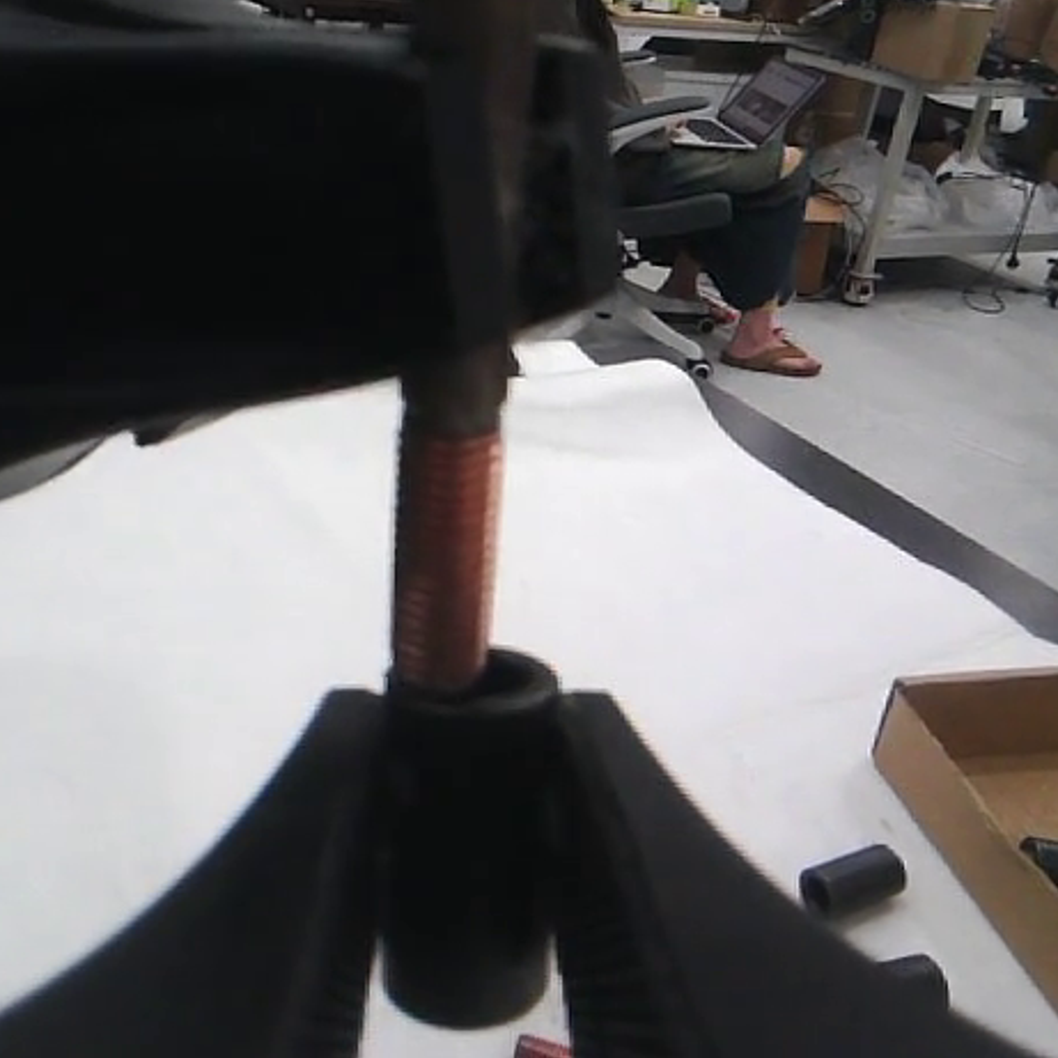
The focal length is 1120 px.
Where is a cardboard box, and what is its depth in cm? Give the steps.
Location: (937, 40)
Edges: (880, 30), (984, 47)
Span in the image = √((984 − 880)² + (47 − 30)²) = 105 px
Real span ≈ 30.1 cm
Depth = focal length × real span ÷ span in the image = 1120 × 30.1 ÷ 105 = 321.1 cm
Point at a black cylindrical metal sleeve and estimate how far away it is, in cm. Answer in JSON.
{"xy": [834, 889], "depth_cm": 38.5}
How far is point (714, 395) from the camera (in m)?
0.812
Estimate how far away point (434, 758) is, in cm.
10.3
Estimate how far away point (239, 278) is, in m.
0.088
